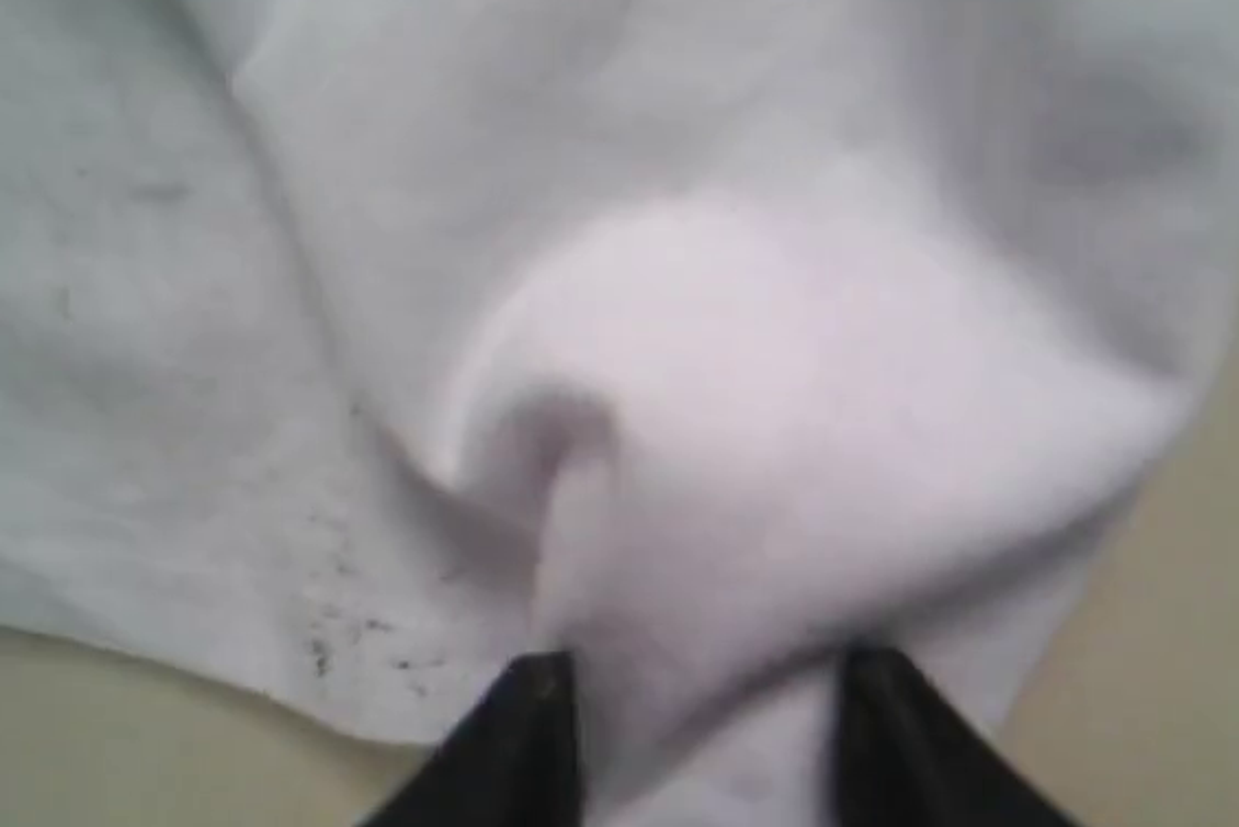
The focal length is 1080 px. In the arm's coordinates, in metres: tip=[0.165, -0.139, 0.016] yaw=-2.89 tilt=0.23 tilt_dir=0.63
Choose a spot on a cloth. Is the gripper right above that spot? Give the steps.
Cloth: at (1009, 439)
Where the gripper would land: (719, 711)
Error right in the picture ≈ 0.028 m
Error up in the picture ≈ 0.032 m
Picture right, in the arm's axes = (cos(yaw), sin(yaw)) = (cos(-2.89), sin(-2.89)) = (-0.969, -0.249)
Picture up, in the arm's axes = (-sin(yaw), cos(yaw)) = (0.249, -0.969)
Move = error right × picture right + error up × picture up = 0.028 × (-0.969, -0.249) + 0.032 × (0.249, -0.969) = (-0.019, -0.038) m
Goal = tip + move = (0.165, -0.139) + (-0.019, -0.038) = (0.146, -0.177) m
Length of the move = √((-0.019)² + (-0.038)²) = 0.042 m
Lined up (within 0.02 m)? 0.042 ≥ 0.02, so no
